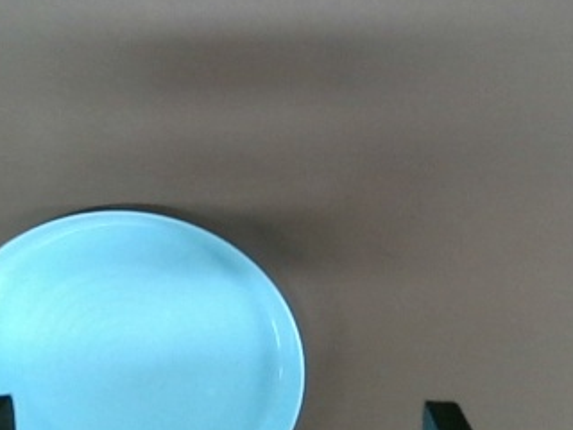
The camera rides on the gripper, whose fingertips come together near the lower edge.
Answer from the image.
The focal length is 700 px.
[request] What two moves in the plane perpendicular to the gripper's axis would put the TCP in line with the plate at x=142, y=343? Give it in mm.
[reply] left by 56 mm / down by 58 mm
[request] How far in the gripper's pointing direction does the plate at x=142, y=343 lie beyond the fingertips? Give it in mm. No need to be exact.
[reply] 199 mm
